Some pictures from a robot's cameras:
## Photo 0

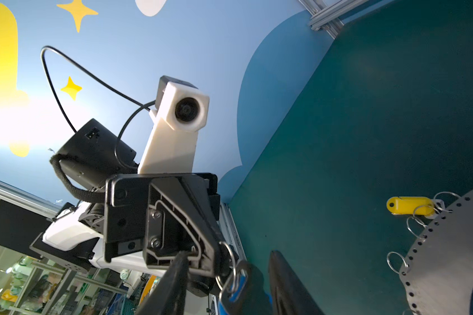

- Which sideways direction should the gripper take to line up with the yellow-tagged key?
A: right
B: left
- A
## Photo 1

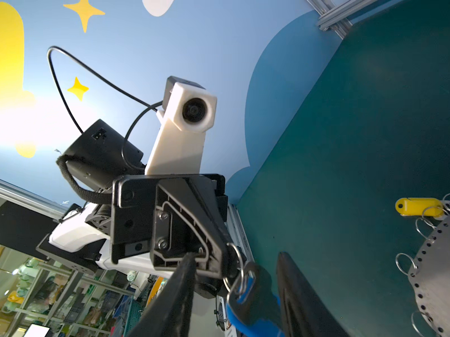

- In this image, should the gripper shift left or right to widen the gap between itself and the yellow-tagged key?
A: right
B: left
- B
